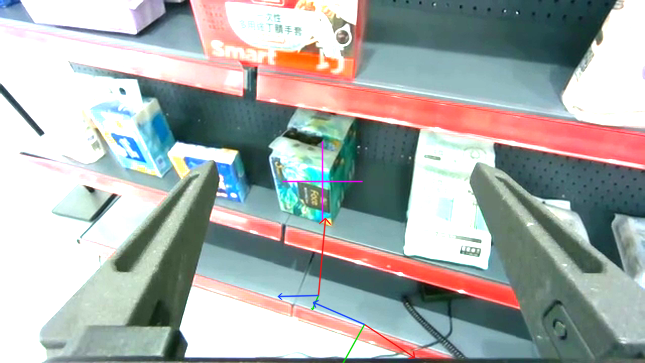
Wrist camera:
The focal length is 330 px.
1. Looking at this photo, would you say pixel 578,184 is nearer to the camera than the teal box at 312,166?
no
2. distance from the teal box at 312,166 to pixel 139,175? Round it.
49 cm
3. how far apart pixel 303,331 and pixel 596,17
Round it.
104 cm
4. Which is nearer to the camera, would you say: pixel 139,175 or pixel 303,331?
pixel 139,175
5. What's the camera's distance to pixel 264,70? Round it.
47 cm
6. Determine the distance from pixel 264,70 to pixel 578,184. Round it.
75 cm
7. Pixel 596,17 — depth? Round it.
54 cm
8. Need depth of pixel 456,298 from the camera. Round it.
98 cm
